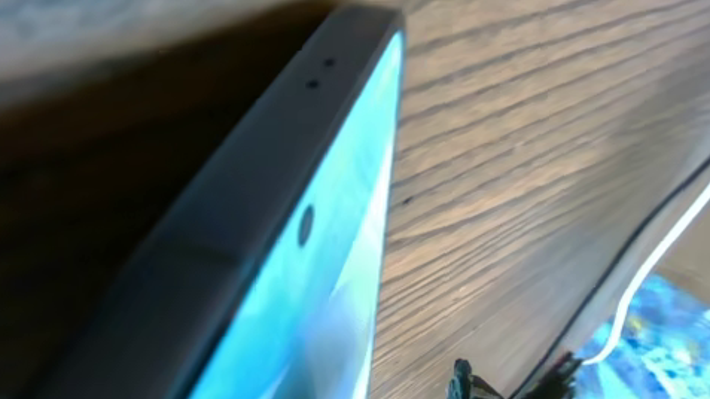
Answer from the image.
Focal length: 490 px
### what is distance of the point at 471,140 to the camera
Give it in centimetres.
Approx. 11.0 centimetres

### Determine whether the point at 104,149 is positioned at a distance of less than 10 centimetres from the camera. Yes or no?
Yes

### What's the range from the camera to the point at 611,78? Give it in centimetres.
Approx. 14.9 centimetres

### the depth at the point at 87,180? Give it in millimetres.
Approx. 54 millimetres

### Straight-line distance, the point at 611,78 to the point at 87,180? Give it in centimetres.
Approx. 14.8 centimetres

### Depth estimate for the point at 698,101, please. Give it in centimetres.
Approx. 25.8 centimetres

